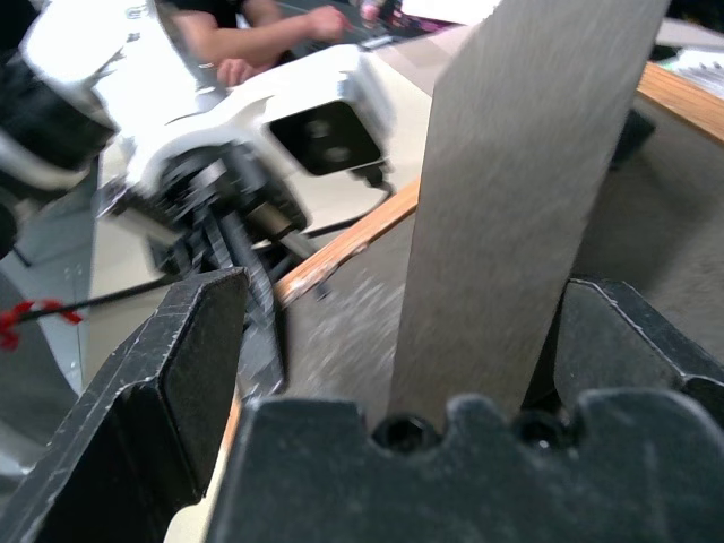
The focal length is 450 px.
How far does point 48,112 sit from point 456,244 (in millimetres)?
231

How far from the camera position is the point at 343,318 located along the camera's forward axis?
139 millimetres

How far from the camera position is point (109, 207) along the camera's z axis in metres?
0.15

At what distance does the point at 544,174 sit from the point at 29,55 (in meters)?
0.25

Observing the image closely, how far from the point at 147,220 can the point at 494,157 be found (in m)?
0.13

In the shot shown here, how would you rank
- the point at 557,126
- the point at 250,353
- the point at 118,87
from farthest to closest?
1. the point at 118,87
2. the point at 250,353
3. the point at 557,126

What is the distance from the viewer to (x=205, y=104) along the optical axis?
0.20 m

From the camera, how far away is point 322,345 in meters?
0.14

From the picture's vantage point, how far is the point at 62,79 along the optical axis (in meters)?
0.21

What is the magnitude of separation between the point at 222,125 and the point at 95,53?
85 mm

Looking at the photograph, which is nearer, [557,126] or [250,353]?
[557,126]

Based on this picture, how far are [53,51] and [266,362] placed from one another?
188 millimetres

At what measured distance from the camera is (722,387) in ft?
0.21

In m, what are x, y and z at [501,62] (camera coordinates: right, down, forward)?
(0.027, -0.038, 0.082)

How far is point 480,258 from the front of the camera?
0.299ft

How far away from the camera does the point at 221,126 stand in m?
0.18

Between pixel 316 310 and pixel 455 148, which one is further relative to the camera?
pixel 316 310

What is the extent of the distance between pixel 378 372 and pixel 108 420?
0.294 ft

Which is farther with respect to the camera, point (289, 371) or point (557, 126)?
point (289, 371)

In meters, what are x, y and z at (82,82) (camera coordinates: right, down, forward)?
(-0.131, -0.090, 0.211)

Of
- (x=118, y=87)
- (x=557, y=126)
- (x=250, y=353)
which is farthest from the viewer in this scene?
(x=118, y=87)

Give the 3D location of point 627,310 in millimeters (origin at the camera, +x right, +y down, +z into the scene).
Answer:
(45, 7, 74)

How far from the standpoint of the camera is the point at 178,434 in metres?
0.06
